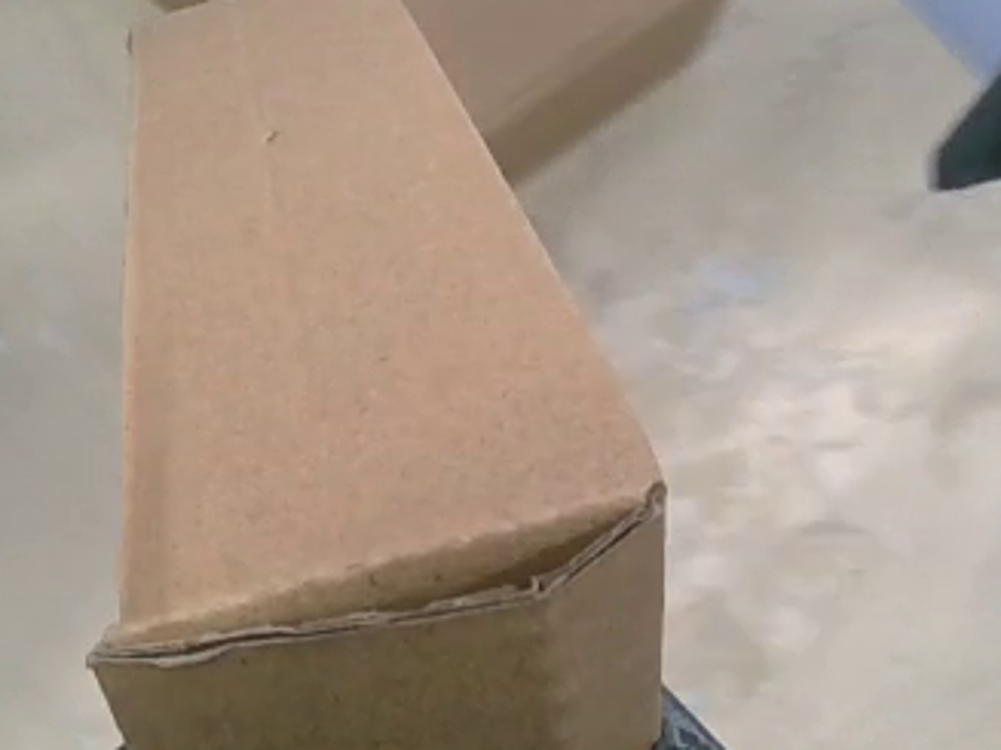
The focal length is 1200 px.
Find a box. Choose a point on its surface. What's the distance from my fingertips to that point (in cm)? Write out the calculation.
Where the fingertips would meet: at (439, 707), depth ≈ 14.8 cm
Box: at (378, 665), depth ≈ 9.3 cm
Forward = object depth - fingertip depth = 9.3 - 14.8 = -5.5 cm
Right of the fingertips ≈ -0.2 cm
Down from the fingertips ≈ -1.2 cm
Straight-line distance = sqrt(forward^2 + right^2 + down^2) = sqrt((-5.5)^2 + (-0.2)^2 + (-1.2)^2) = 5.6 cm
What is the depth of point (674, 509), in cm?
44.6
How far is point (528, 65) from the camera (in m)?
0.434
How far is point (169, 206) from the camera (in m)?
0.136
